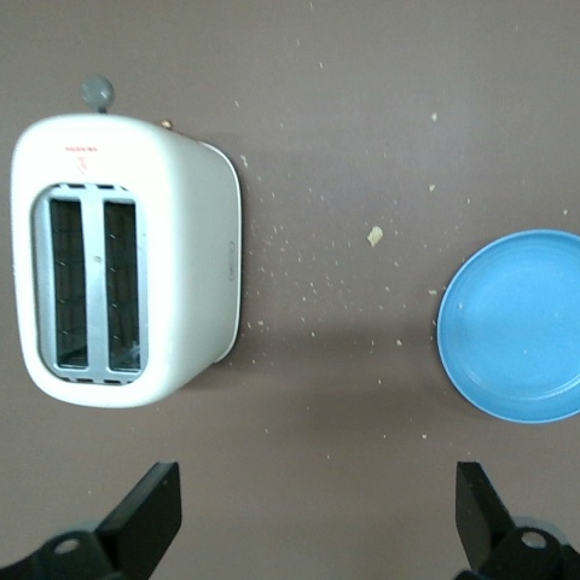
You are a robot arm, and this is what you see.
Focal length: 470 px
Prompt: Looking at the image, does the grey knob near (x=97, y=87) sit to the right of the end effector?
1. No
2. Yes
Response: 1. No

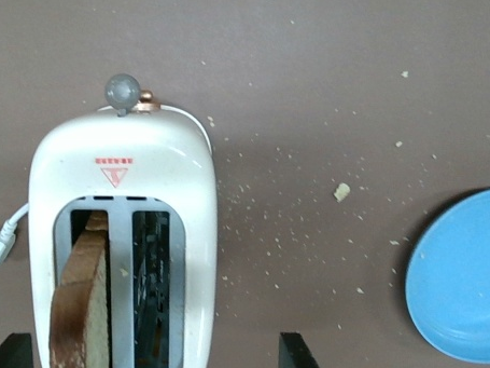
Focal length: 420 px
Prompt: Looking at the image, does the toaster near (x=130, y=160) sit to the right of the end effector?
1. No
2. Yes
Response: 1. No

